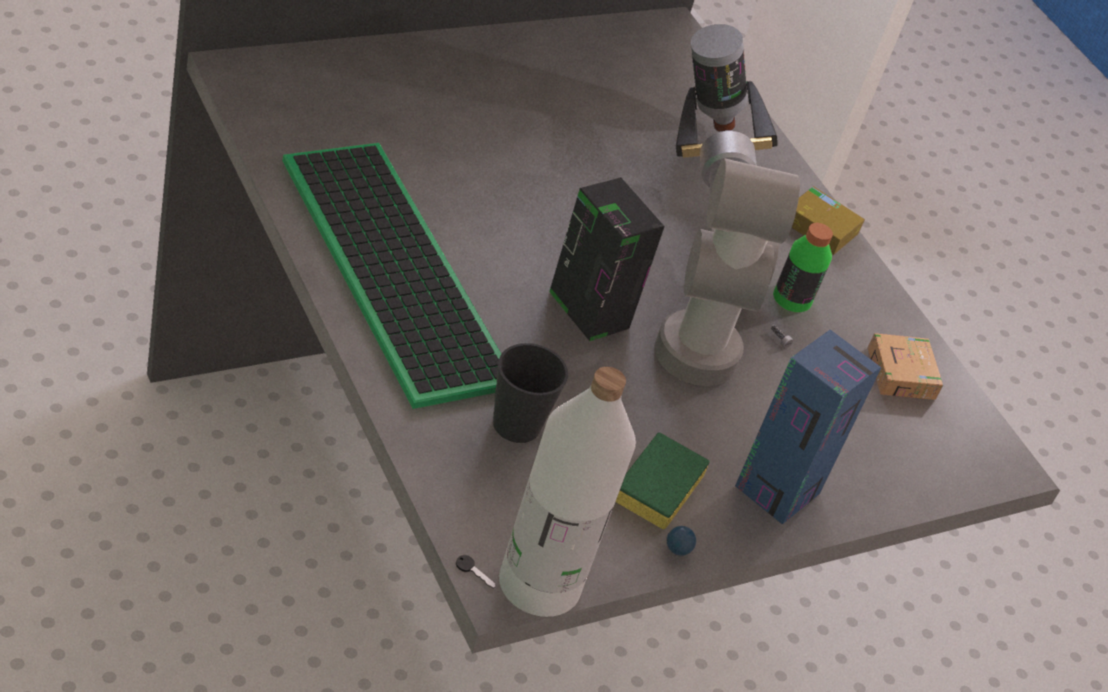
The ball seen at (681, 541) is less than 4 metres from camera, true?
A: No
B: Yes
B: Yes
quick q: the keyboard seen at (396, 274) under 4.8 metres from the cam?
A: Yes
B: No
A: Yes
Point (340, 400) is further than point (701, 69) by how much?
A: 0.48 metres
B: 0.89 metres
A: 0.48 metres
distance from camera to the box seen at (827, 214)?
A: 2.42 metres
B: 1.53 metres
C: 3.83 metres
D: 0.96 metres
A: 2.42 metres
